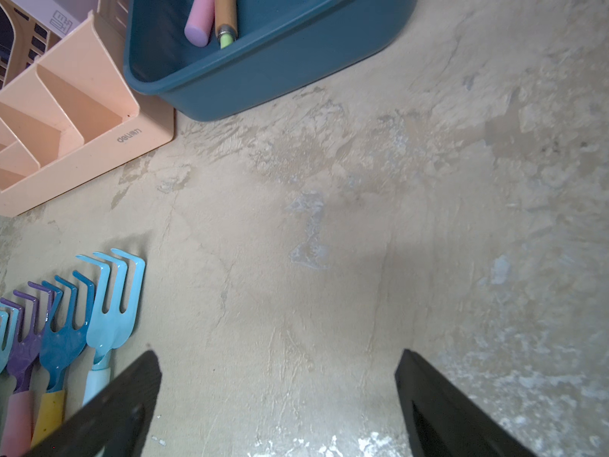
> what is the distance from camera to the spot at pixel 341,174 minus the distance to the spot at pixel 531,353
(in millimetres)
54 mm
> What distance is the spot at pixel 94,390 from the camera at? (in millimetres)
216 mm
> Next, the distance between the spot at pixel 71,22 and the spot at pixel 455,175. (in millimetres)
340 mm
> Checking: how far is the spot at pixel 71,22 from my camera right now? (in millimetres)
210 mm
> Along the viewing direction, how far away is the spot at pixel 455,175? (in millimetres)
178 mm
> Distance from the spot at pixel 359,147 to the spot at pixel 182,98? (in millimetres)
149 mm
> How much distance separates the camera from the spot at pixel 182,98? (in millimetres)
202 mm
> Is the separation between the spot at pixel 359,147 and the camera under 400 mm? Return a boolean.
true
